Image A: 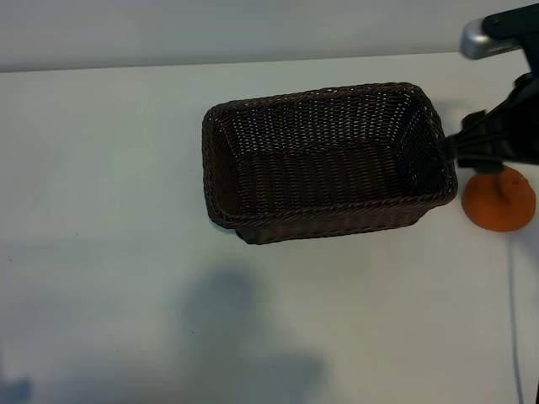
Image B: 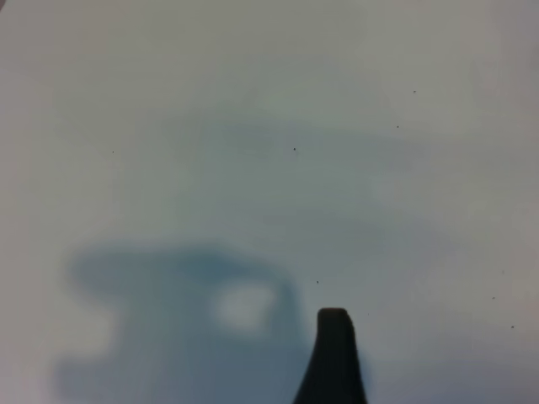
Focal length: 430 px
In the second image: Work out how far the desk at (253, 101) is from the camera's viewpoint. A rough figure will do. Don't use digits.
Thirty-two centimetres.
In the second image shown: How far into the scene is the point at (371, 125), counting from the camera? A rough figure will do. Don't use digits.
Thirty-two centimetres.
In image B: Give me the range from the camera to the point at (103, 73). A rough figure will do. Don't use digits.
Thirty-three centimetres.
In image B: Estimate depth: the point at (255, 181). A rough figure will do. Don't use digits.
Thirty centimetres.
